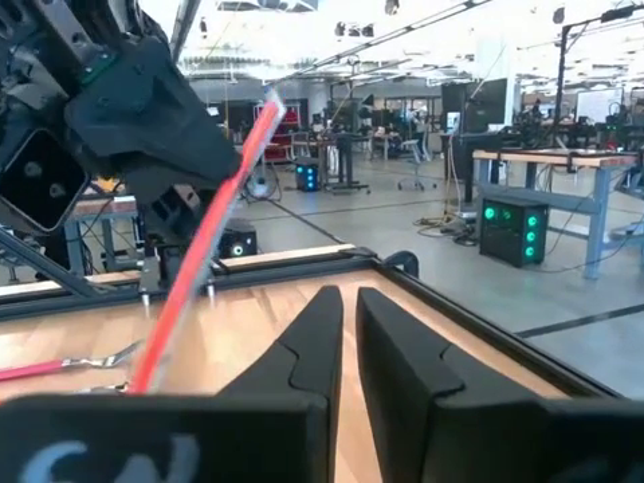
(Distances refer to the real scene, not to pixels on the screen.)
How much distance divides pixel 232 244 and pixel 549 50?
3.939m

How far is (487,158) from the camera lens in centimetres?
381.6

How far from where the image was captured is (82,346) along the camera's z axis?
23.06 inches

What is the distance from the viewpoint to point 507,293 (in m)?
2.840

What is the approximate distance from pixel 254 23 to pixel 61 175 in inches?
200.41

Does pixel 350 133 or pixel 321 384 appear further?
pixel 350 133

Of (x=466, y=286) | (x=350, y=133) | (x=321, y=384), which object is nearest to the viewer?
(x=321, y=384)

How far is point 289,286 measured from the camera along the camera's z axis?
0.780 metres

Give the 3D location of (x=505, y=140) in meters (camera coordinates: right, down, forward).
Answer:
(1.631, -0.905, 3.904)

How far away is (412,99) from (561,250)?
9.274 feet

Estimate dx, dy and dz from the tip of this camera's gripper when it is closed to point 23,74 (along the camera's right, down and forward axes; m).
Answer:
(-0.136, -0.090, 0.071)

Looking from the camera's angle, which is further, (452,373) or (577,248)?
(577,248)

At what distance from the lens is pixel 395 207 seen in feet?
16.278

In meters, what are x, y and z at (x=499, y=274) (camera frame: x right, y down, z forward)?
(1.275, 0.236, 3.156)

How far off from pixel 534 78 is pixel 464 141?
1.185 meters

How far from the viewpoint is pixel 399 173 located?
5731 mm

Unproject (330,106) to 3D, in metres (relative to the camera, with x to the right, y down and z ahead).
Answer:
(0.105, -1.706, 5.467)

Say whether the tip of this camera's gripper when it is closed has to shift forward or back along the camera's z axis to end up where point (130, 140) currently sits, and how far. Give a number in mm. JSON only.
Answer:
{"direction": "forward", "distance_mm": 88}

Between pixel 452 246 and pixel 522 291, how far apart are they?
3.236 ft

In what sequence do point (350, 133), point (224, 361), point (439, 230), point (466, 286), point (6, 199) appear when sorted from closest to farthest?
point (6, 199), point (224, 361), point (466, 286), point (439, 230), point (350, 133)

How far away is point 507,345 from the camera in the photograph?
0.524 metres

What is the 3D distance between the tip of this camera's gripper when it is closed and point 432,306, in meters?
0.581

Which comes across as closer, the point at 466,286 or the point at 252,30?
the point at 466,286

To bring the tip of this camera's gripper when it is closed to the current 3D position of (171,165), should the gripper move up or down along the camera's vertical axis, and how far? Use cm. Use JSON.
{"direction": "up", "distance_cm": 5.5}

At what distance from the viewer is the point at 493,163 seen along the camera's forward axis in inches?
149.53

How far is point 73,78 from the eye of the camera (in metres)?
0.187

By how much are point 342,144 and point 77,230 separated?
3974 mm
